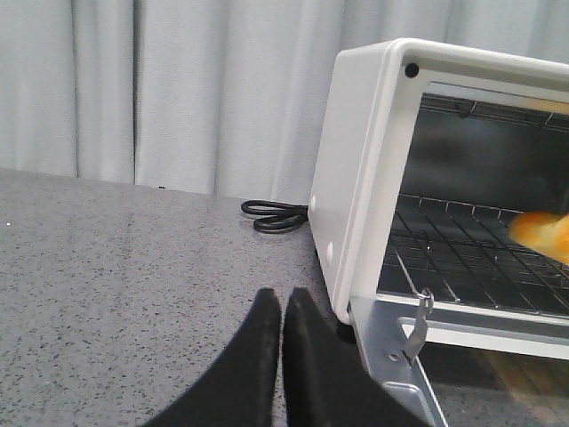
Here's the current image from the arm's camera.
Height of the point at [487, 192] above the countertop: 7.6 centimetres
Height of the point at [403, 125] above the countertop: 15.8 centimetres
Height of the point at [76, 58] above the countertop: 15.5 centimetres
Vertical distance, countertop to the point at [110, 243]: 0.0 centimetres
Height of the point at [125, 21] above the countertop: 20.7 centimetres
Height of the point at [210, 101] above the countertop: 12.6 centimetres
